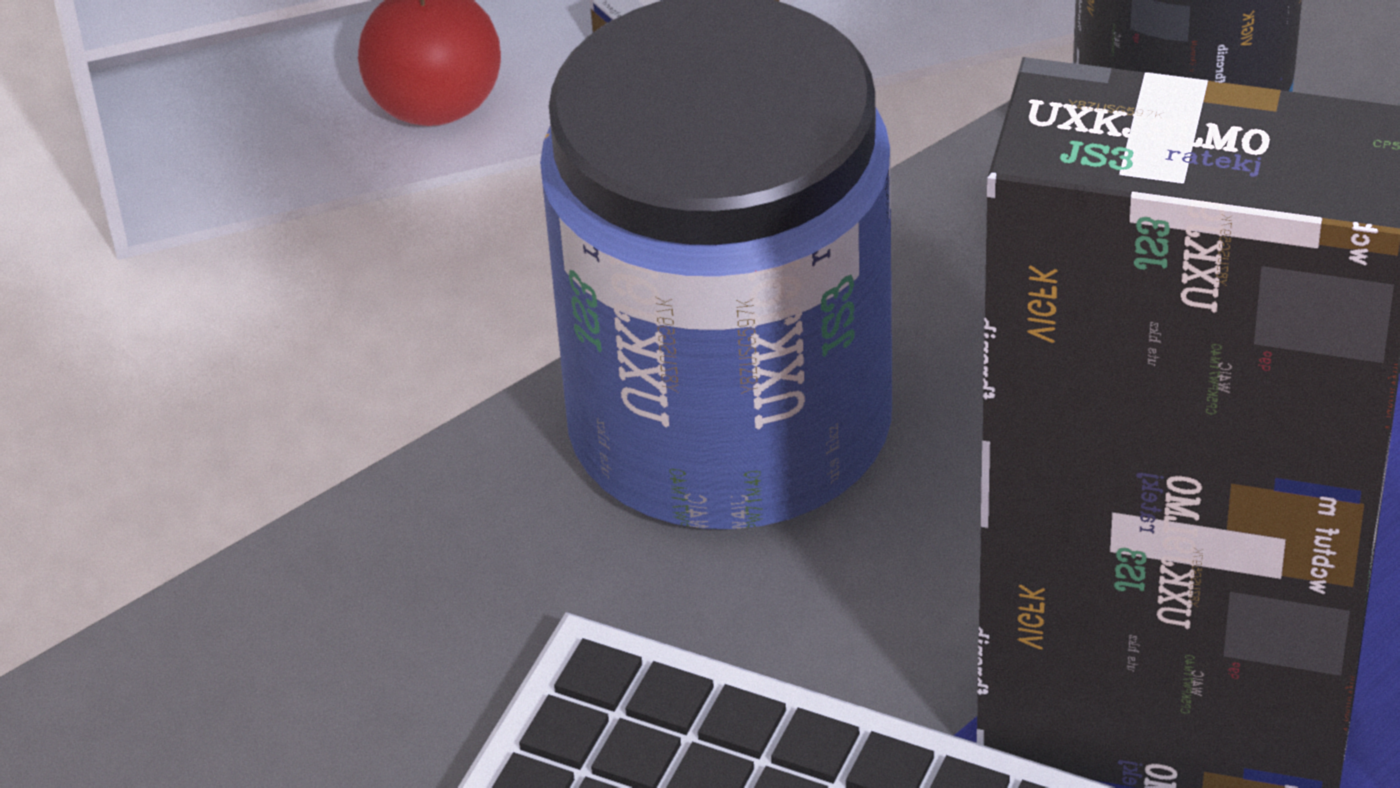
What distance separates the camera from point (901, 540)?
0.90 meters

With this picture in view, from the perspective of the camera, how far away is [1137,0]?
912 millimetres

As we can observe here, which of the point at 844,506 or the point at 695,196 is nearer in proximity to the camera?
the point at 695,196

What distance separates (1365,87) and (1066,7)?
112.4 cm

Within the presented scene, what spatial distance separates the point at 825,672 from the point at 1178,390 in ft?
0.53

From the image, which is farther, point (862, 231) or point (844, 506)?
point (844, 506)

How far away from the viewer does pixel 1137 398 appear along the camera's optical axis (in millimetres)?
744

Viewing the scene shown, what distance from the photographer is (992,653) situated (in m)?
0.82

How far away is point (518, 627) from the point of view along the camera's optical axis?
88.3 cm

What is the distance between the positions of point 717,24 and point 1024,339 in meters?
0.16

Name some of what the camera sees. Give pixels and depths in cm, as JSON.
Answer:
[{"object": "jar", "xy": [721, 260], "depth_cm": 83.0}]

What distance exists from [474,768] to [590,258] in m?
0.12

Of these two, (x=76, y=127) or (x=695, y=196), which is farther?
(x=76, y=127)

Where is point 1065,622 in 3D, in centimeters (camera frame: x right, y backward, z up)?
(8.3, -80.2, -5.2)

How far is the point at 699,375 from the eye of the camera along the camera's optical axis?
0.85 meters

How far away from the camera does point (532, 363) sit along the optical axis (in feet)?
6.38

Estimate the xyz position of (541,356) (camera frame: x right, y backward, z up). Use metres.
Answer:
(-0.088, -1.948, 0.021)

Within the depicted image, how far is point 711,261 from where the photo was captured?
0.83m
